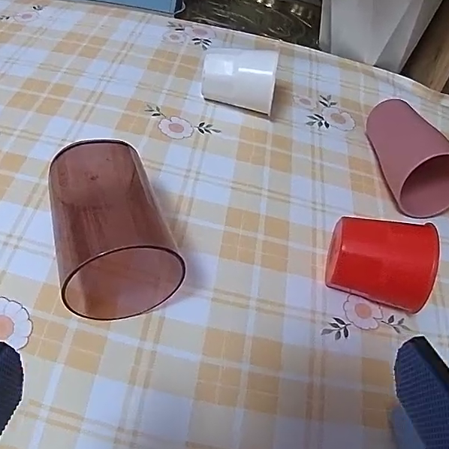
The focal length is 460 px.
Prompt: If the white cup at (239,78) and the pink cup at (411,143) traded places, would the white cup at (239,78) end up to the right or left of the pink cup at (411,143)?
Response: Right.

Prompt: Trimming a strip off just one side edge, which side, left or right, would you crop to cut out the red cup at (386,261) but keep the white cup at (239,78)?
Response: Right.

